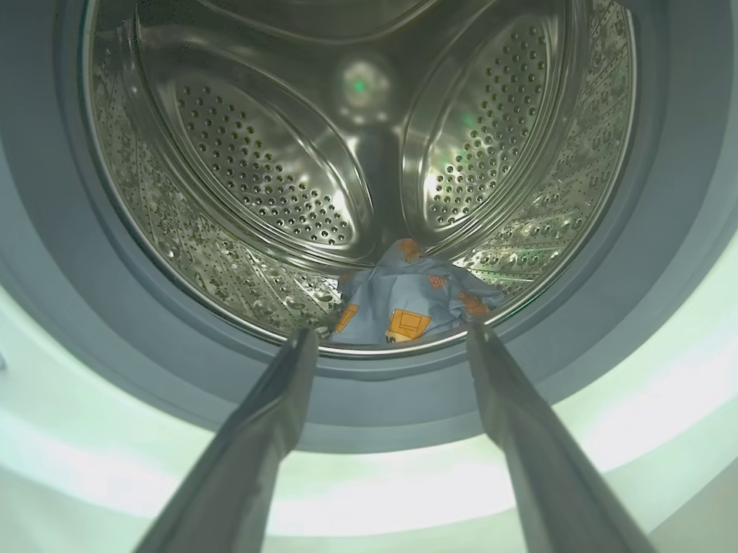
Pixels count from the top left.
1. i need the depth for point <309, 253>
about 52 centimeters
2. Give me the direct distance from point <118, 269> to point <488, 61>.
about 40 centimeters
3. What distance separates point <404, 31> from point <188, 302>?
about 33 centimeters
4. I'd like the distance from the camera to point <488, 61>.
about 40 centimeters
5. Which one is deeper in the image, point <625, 329> or point <188, 302>?
point <188, 302>
